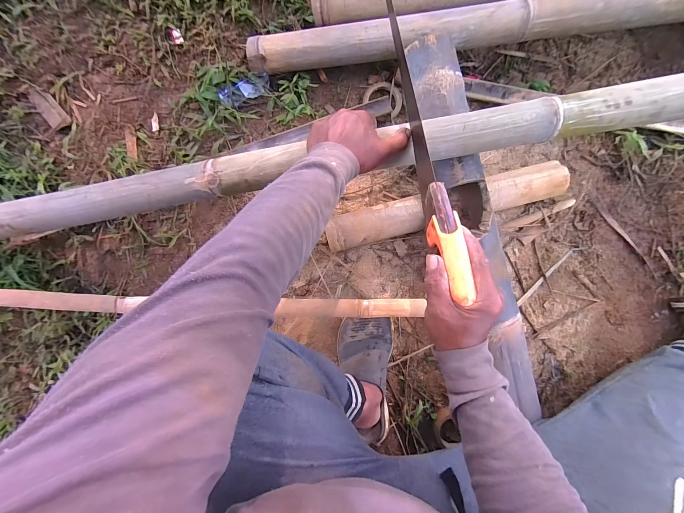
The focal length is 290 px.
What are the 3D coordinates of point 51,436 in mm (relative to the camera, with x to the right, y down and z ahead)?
(-125, 77, 124)

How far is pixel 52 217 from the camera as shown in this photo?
0.482 metres

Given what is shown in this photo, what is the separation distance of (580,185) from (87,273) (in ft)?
3.538

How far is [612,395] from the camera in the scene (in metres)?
0.497

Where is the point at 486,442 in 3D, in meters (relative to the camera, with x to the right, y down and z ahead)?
(0.147, 0.189, 0.293)

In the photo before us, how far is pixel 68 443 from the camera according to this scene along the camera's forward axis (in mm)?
124

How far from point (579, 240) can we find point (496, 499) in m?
0.556

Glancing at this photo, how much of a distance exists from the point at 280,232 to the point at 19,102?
0.836m

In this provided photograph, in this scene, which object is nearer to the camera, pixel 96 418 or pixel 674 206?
pixel 96 418

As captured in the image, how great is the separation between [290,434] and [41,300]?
50.4 cm

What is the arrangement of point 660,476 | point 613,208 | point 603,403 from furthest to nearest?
point 613,208
point 603,403
point 660,476

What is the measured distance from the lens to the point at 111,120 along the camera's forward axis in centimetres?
64.6

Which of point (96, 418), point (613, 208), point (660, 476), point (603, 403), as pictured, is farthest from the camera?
point (613, 208)

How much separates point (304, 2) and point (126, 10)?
0.414 metres

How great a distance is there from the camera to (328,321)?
0.617m

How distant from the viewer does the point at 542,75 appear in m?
0.647

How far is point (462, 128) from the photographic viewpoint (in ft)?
1.357

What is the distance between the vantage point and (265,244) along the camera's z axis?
249mm

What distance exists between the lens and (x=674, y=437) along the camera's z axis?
447 millimetres

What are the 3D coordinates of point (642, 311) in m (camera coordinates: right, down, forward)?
(0.634, 0.117, 0.612)

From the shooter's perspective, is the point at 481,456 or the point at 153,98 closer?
the point at 481,456

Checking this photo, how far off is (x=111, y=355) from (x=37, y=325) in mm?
731

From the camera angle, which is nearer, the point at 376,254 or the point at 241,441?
the point at 241,441
